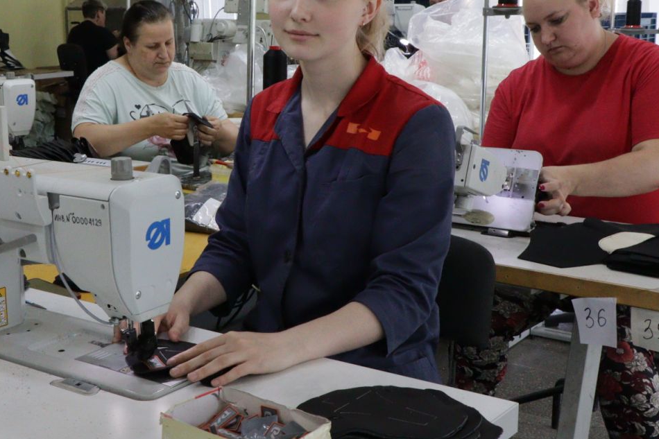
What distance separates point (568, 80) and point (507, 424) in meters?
1.51

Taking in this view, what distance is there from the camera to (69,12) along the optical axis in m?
8.44

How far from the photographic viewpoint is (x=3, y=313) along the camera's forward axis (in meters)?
1.39

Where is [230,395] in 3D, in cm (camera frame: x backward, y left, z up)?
(-105, 11, -20)

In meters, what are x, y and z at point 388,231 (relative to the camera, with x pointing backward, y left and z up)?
(-1.39, -0.09, -0.02)

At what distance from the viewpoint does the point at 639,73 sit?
2358 mm

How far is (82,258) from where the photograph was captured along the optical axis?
1230mm

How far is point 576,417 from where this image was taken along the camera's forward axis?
1.90 meters

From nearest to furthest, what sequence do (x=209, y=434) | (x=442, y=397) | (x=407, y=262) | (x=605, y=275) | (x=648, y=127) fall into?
(x=209, y=434), (x=442, y=397), (x=407, y=262), (x=605, y=275), (x=648, y=127)

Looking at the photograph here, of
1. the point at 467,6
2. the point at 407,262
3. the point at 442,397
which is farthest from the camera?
the point at 467,6

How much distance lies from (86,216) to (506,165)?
48.6 inches

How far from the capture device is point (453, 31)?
401 centimetres

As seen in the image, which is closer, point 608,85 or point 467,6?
point 608,85

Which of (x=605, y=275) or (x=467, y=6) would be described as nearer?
(x=605, y=275)

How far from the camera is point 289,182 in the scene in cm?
148

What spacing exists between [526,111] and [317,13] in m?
1.31

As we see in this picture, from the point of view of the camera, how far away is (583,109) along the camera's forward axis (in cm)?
244

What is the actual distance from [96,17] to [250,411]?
663 centimetres

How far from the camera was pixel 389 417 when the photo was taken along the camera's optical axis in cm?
108

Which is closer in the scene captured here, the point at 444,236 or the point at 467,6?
the point at 444,236

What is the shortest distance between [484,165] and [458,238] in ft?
1.08

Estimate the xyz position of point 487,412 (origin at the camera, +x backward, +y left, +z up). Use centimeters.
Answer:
(-115, -19, -23)

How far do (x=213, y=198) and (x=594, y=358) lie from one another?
1.01 meters
